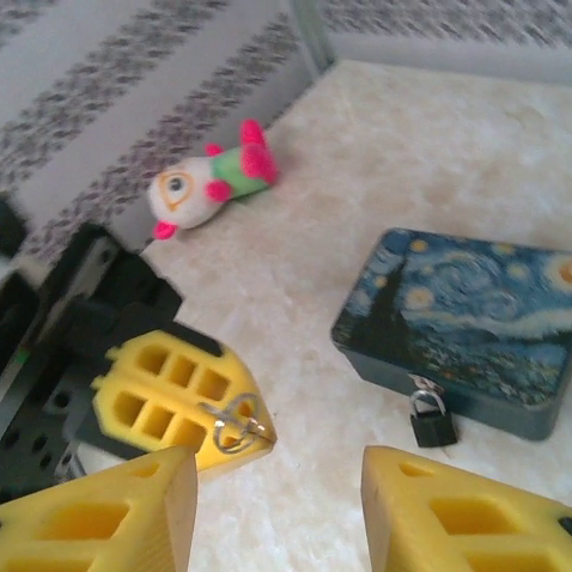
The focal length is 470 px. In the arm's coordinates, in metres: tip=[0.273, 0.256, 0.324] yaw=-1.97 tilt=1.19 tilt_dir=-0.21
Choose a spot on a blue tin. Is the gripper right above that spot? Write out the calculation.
Blue tin: pixel (468, 317)
Going straight down, the gripper lands: below the image
Gap right in the image ≈ 0.049 m
Gap up in the image ≈ 0.179 m
Image right, in the arm's axes = (cos(yaw), sin(yaw)) = (cos(-1.97), sin(-1.97)) = (-0.389, -0.921)
Image up, in the arm's axes = (-sin(yaw), cos(yaw)) = (0.921, -0.389)
Move = gap right × image right + gap up × image up = 0.049 × (-0.389, -0.921) + 0.179 × (0.921, -0.389) = (0.146, -0.115) m
Target = tip + move = (0.273, 0.256) + (0.146, -0.115) = (0.419, 0.141) m
Length of the move = √(0.146² + (-0.115)²) = 0.186 m
Lined up (within 0.02 m)? 0.186 ≥ 0.02, so no
